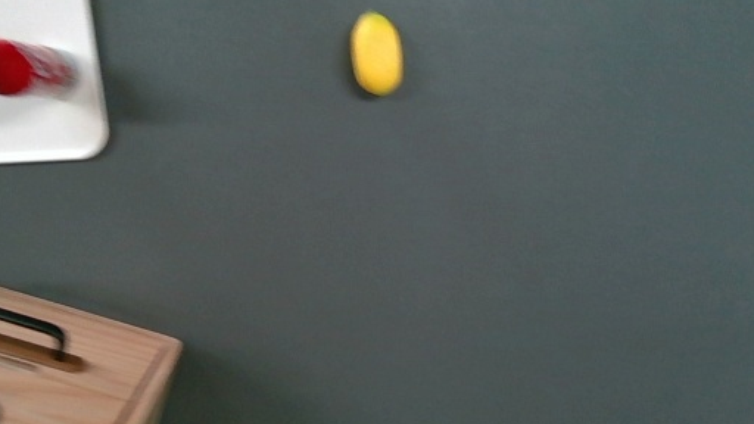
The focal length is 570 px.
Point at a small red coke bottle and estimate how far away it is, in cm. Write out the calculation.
Position in the image: (5, 66)
Opposite edges: (2, 40), (2, 93)
Apparent size = 93 − 40 = 53 px
Physical size ≈ 4.5 cm
Depth = focal length × physical size ÷ apparent size = 570 × 4.5 ÷ 53 = 48.4 cm
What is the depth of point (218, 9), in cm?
60.6
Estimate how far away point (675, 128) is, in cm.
69.4
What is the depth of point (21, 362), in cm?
51.9
